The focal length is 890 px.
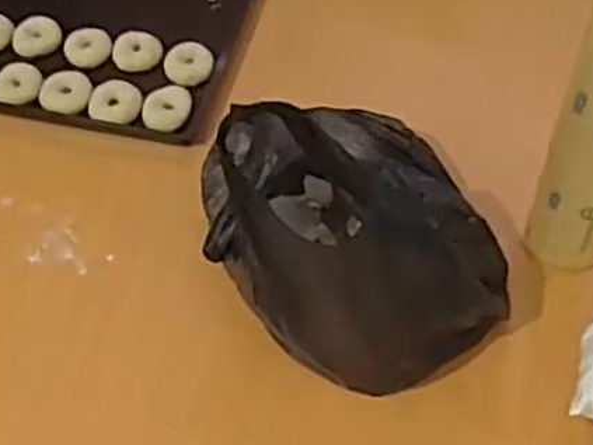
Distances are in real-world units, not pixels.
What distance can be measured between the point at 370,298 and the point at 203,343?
0.153 meters

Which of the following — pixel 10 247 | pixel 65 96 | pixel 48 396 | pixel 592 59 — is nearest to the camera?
pixel 592 59

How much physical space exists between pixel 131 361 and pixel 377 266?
0.216m

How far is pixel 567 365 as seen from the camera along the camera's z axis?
667 mm

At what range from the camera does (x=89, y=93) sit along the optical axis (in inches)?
32.14

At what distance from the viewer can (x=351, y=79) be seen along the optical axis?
2.679 ft

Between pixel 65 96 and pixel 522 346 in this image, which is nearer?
pixel 522 346

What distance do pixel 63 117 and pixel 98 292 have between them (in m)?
0.190

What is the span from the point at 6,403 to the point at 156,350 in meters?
0.114

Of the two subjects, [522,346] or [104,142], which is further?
[104,142]

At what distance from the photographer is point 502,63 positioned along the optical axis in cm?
84.1

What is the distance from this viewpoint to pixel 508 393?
0.653 meters

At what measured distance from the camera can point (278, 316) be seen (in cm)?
59.4

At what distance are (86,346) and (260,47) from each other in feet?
1.072

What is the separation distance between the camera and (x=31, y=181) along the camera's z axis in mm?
772

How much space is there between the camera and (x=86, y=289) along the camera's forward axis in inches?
28.06

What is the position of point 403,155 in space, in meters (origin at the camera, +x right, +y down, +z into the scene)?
(0.086, -0.055, 0.717)

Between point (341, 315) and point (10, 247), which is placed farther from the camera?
point (10, 247)

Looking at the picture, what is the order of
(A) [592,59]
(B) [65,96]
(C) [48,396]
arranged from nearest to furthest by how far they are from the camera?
1. (A) [592,59]
2. (C) [48,396]
3. (B) [65,96]

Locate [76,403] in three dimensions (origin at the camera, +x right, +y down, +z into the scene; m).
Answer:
(-0.161, 0.131, 0.658)

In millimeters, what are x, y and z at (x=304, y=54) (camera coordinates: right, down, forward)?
(8, -159, 830)

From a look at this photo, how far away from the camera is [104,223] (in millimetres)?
750

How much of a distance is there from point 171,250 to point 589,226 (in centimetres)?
32.5
